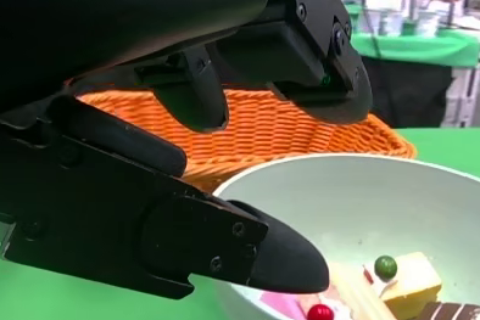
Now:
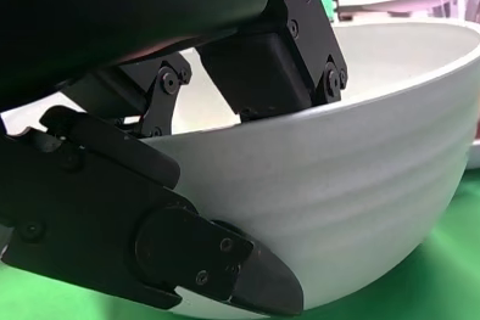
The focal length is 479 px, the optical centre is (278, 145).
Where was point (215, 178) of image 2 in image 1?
out of view
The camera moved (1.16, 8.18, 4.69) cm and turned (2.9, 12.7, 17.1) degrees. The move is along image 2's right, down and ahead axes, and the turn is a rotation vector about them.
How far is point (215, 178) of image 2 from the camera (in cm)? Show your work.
Match in image 1: out of view, so can't triangulate
Depth by eye: about 13.5 cm
